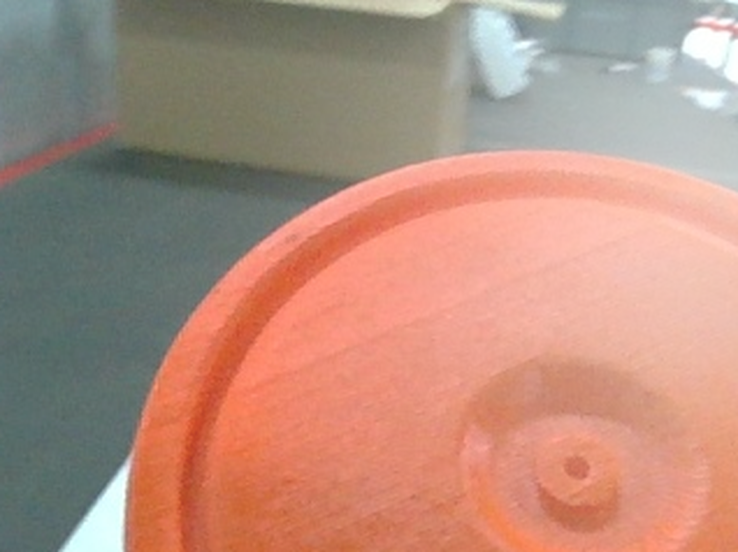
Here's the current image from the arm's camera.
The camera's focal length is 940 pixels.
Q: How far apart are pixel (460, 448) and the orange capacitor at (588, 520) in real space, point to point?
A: roughly 0.4 inches
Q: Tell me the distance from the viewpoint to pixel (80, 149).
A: roughly 52.9 inches
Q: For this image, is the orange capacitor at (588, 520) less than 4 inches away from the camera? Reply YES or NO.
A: YES
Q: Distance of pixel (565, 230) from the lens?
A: roughly 2.6 inches
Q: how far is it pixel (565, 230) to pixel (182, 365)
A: roughly 1.1 inches
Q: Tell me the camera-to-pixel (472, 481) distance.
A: roughly 2.5 inches
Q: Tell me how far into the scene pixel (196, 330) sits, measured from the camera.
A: roughly 2.6 inches
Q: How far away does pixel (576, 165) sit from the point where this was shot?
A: roughly 2.7 inches
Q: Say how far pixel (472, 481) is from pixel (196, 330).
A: roughly 0.9 inches
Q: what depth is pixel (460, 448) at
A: roughly 2.5 inches
